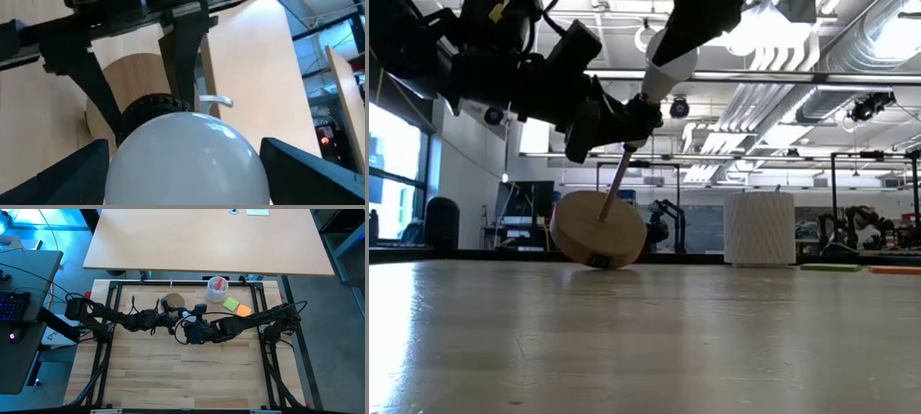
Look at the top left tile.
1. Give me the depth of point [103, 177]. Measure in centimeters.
around 9.4 cm
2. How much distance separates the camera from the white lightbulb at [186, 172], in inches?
around 3.5 in
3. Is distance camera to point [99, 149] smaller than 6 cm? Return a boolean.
false
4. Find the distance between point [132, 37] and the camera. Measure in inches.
around 18.1 in
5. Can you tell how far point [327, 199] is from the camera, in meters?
around 0.072 m
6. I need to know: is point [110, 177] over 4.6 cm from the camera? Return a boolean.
true
